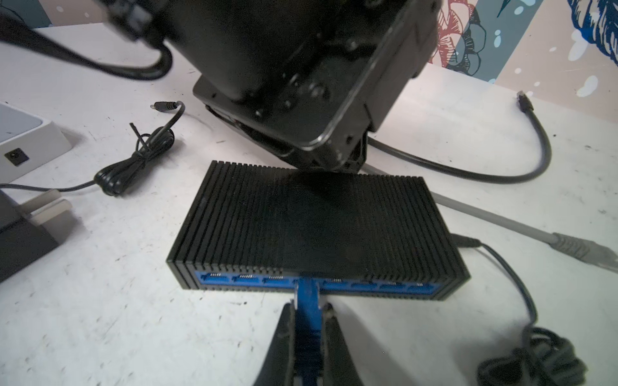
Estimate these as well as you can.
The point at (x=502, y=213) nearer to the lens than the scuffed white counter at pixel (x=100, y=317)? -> no
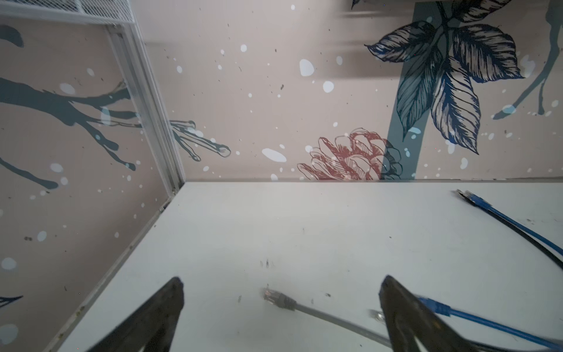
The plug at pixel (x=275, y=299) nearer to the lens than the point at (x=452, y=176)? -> yes
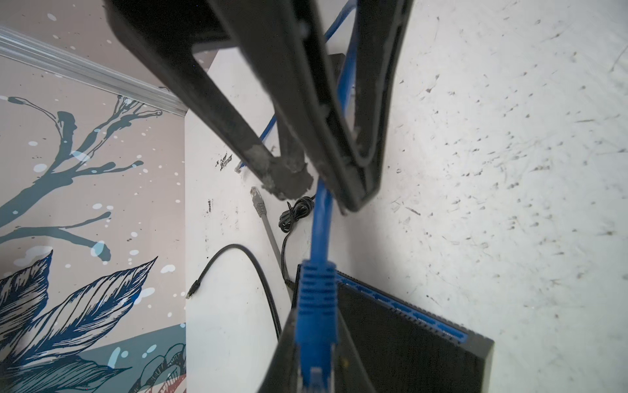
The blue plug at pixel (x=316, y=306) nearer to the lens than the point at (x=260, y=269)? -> yes
